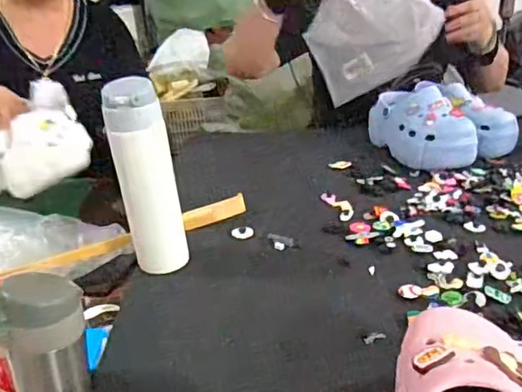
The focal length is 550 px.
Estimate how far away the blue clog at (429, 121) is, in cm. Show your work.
Edges: (368, 127), (476, 127)
True size ≈ 19.4 cm
Apparent size = 476 - 368 = 108 px
Distance from the camera = focal length × true size / apparent size = 550 × 19.4 / 108 = 98.8 cm
